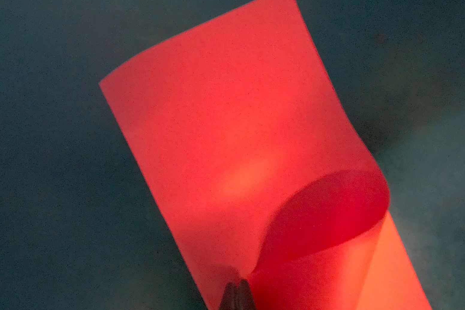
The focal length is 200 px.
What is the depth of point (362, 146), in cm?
9.7
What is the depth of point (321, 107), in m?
0.10
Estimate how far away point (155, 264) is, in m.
0.10
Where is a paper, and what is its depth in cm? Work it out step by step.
Pixel: (262, 174)
Edge pixels: (179, 248), (370, 155)
Span in pixels = √((370 − 179)² + (248 − 155)²) = 212 px
True span ≈ 10.1 cm
Depth = focal length × true span / span in pixels = 200 × 10.1 / 212 = 9.5 cm
